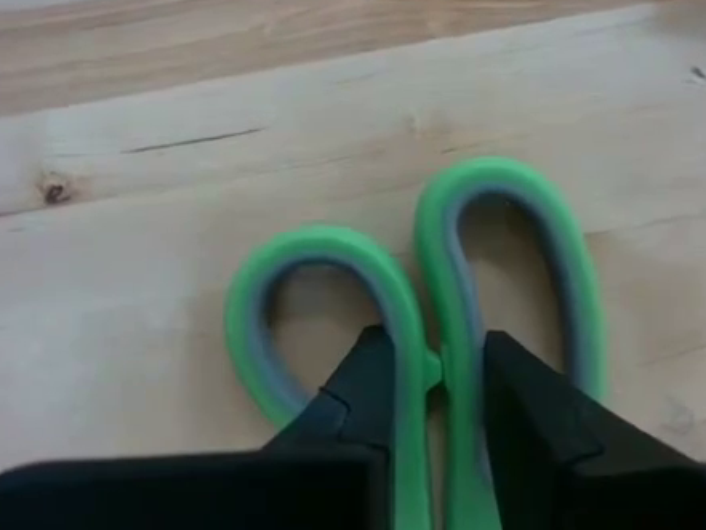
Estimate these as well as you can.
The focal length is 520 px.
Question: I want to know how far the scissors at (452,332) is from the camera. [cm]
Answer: 9.9 cm

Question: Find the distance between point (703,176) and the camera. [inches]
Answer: 3.8 in

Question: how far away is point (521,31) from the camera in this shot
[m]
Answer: 0.100 m

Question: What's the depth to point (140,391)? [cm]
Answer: 11.7 cm

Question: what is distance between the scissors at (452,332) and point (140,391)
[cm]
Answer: 6.9 cm

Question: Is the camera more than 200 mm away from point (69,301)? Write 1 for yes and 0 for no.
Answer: 0

